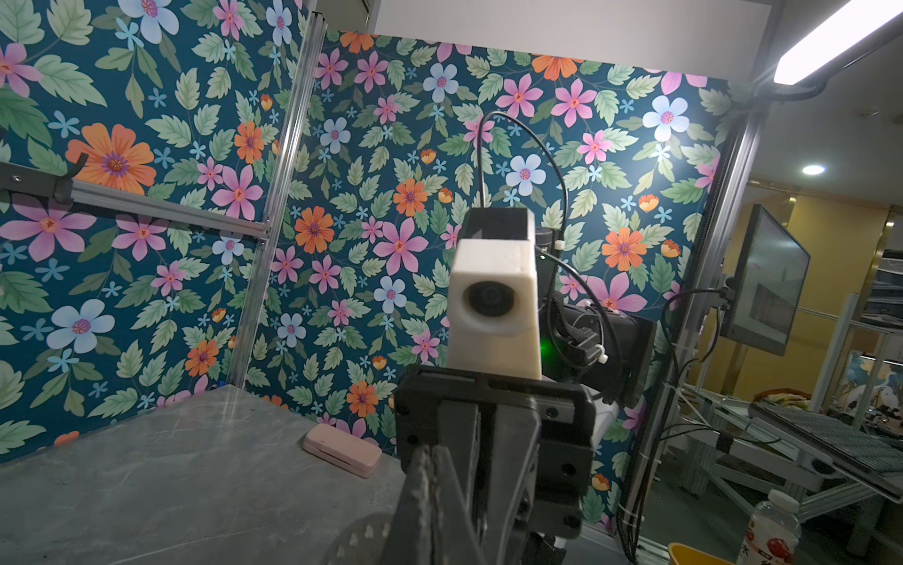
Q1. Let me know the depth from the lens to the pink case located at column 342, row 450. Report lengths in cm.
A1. The pink case located at column 342, row 450 sits about 66.3 centimeters away.

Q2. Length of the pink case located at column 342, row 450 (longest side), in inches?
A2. Looks like 6.5 inches.

